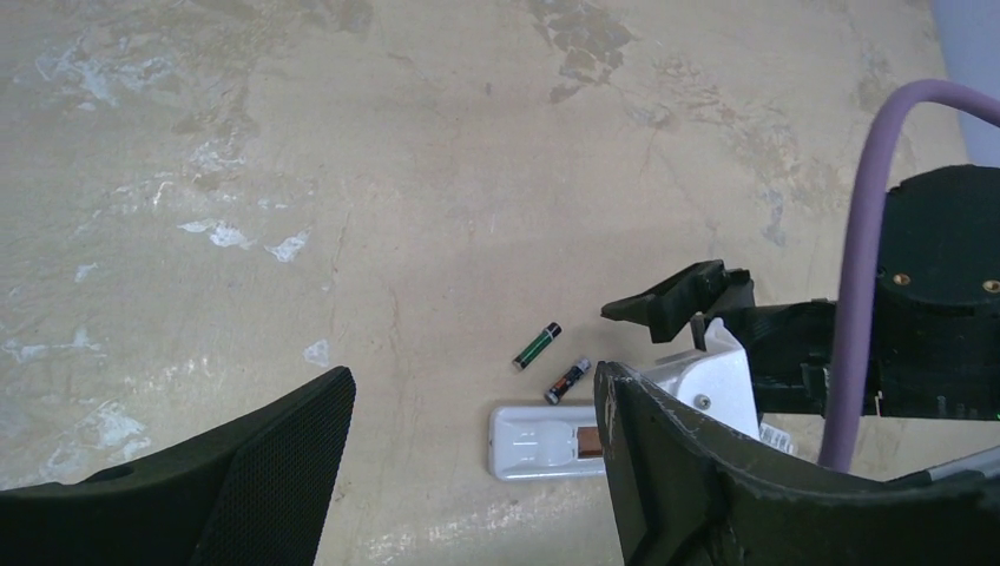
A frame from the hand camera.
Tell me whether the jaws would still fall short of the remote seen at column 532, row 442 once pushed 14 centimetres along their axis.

Nope

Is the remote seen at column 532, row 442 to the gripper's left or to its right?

Right

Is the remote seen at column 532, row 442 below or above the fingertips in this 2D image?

Below

